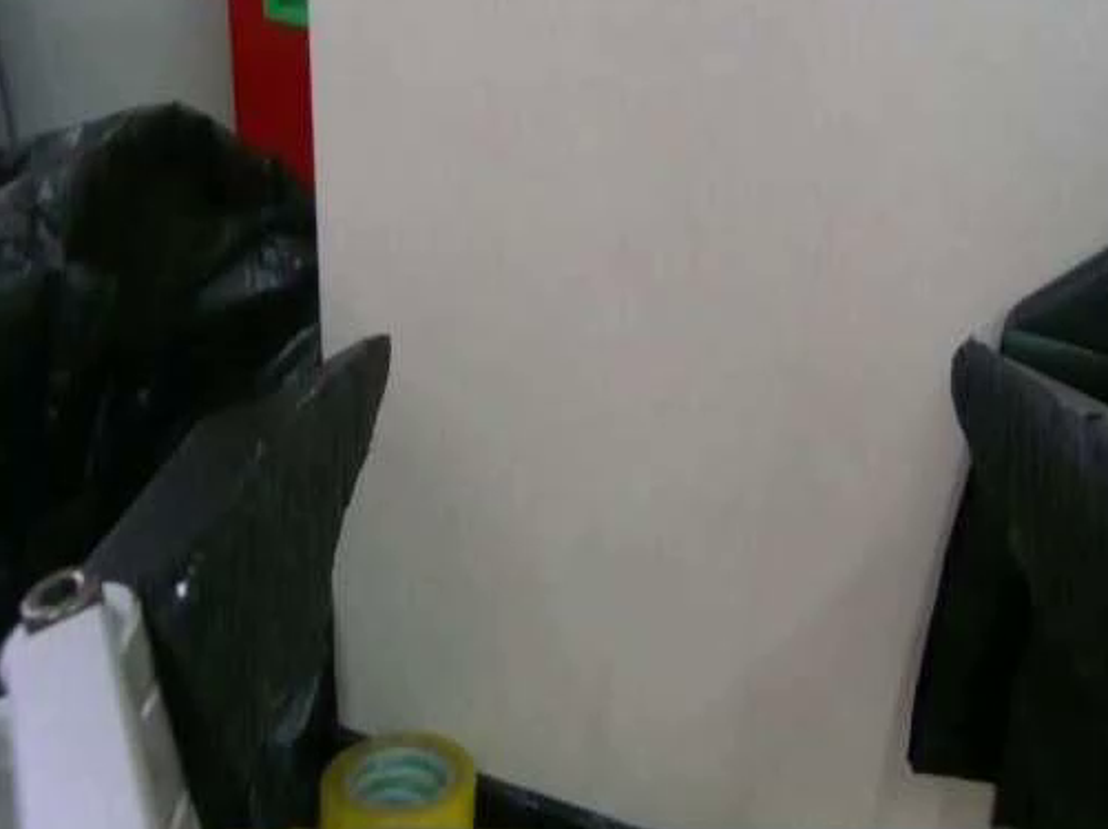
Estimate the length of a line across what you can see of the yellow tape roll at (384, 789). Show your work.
True size ≈ 11.7 cm
Edges: (322, 797), (473, 778)
Size in pixels = sqrt((473 - 322)^2 + (797 - 778)^2) = 152 px
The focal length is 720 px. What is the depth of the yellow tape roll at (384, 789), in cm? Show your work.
Depth = focal length * true size / size in pixels = 720 * 11.7 / 152 = 55.4 cm
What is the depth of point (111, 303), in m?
0.449
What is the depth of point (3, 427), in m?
0.387
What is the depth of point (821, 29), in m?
0.408
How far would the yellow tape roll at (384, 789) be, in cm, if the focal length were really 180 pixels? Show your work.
Depth = focal length * true size / size in pixels = 180 * 11.7 / 152 = 13.9 cm
